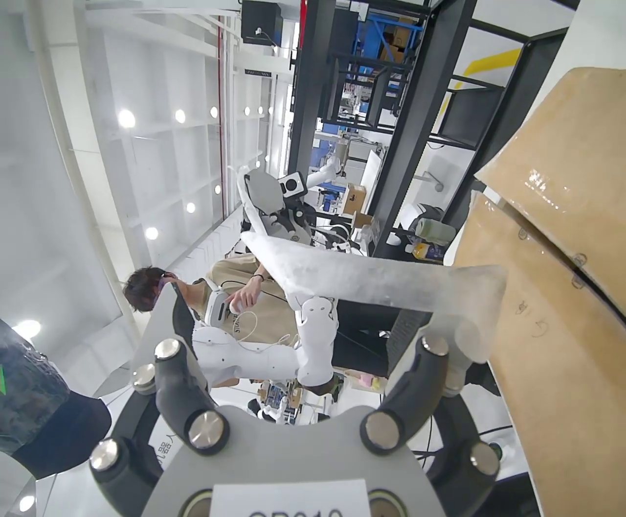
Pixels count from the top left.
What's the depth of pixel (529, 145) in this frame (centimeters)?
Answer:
19.6
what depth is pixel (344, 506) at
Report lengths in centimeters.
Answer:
4.5
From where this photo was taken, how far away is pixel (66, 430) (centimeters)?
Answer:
31.2
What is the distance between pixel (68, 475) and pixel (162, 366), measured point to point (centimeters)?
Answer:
43.5
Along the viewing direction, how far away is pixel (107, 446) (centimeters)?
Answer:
6.1
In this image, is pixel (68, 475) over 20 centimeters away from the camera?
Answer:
Yep
